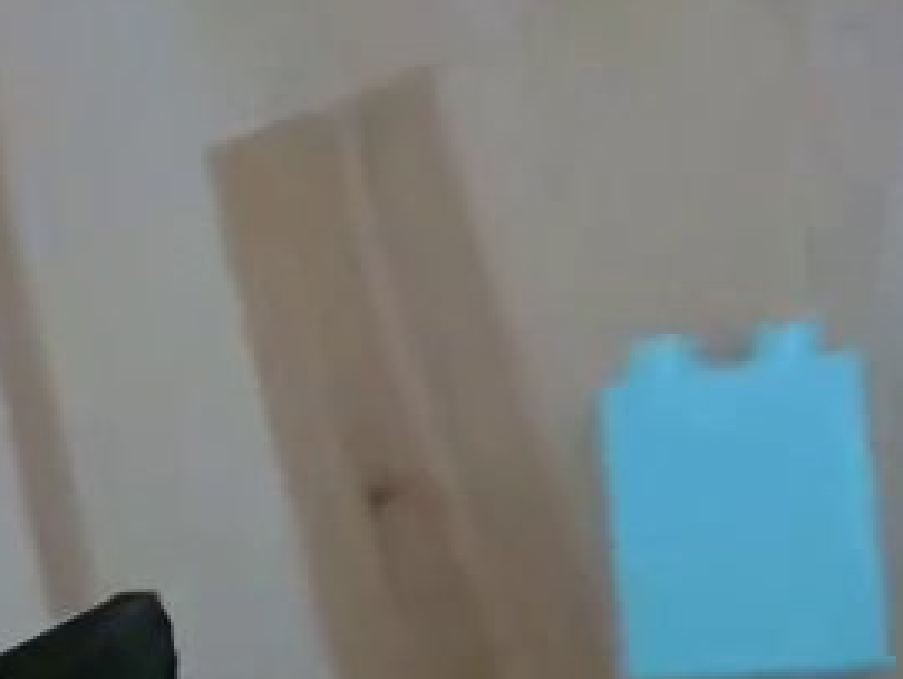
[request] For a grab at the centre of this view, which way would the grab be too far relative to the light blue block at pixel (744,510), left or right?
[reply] Left.
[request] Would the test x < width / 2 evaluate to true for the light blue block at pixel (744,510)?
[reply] No.
